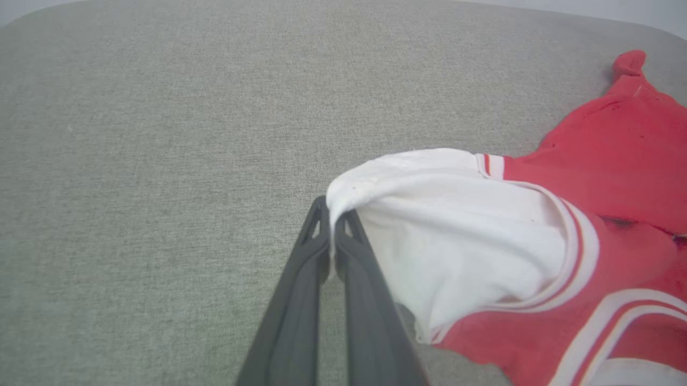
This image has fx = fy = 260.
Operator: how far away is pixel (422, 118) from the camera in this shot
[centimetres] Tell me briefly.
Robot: Depth: 20.8 centimetres.
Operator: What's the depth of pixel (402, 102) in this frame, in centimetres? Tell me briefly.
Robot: 21.6 centimetres.
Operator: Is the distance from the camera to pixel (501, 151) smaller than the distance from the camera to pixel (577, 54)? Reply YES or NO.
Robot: YES
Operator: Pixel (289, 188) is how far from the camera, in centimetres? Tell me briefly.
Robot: Close to 16.6 centimetres.
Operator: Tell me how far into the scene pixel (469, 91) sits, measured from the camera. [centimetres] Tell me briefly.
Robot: It's about 23.1 centimetres away.
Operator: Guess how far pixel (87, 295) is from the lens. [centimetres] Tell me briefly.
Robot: Around 12.7 centimetres.
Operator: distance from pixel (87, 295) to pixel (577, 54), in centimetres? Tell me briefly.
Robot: Straight line: 48.1 centimetres.
